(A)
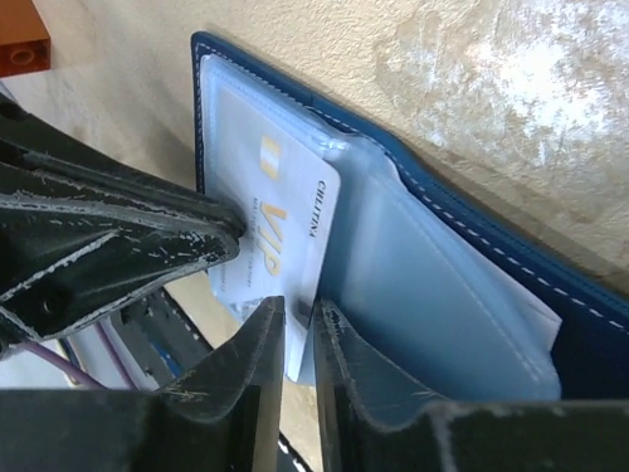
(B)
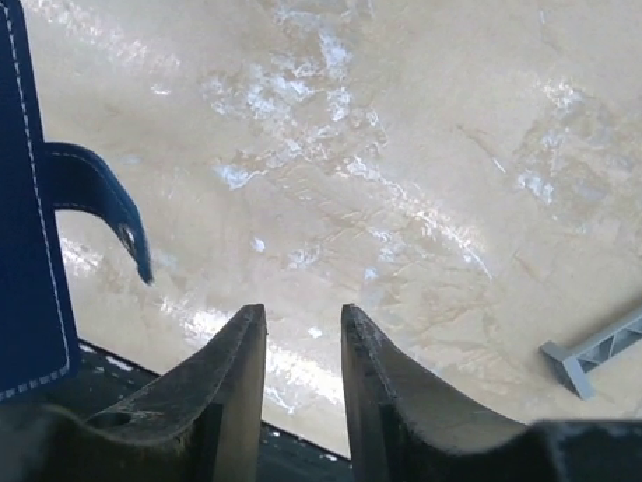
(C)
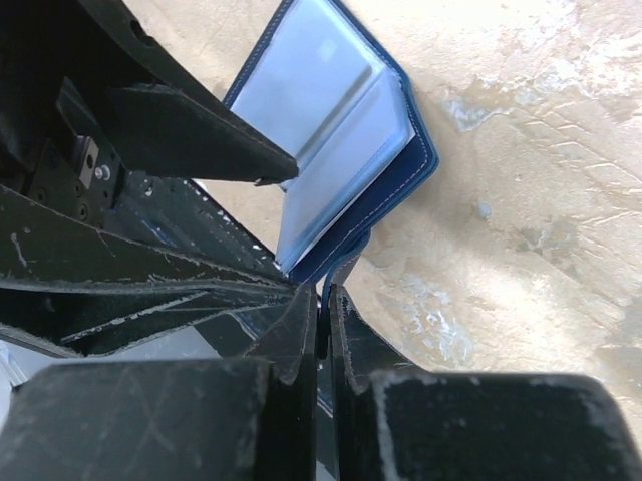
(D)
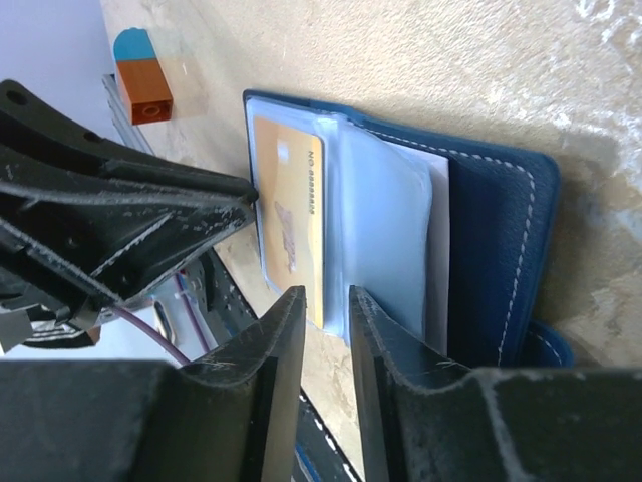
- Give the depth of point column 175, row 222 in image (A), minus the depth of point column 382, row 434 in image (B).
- 0.070 m.
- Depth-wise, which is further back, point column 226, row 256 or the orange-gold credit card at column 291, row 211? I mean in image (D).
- Point column 226, row 256.
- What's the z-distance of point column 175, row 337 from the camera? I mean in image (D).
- 0.733 m.
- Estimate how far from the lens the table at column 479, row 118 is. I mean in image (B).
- 0.366 m.
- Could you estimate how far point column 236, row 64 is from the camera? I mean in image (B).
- 0.348 m.
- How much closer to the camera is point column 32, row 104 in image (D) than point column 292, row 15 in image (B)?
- 0.172 m.
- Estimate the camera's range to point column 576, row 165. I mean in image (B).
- 0.375 m.
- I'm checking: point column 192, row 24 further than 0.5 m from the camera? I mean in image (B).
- No.
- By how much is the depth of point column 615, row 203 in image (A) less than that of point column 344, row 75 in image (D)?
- 0.050 m.
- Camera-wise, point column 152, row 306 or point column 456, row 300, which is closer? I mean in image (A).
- Point column 456, row 300.
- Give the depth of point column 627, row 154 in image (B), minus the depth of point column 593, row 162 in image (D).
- 0.300 m.
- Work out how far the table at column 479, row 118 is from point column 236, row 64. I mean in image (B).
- 0.161 m.
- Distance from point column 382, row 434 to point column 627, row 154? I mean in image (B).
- 0.371 m.
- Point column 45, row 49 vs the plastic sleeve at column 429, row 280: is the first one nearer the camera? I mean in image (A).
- No.
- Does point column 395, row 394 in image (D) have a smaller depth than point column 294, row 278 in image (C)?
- Yes.
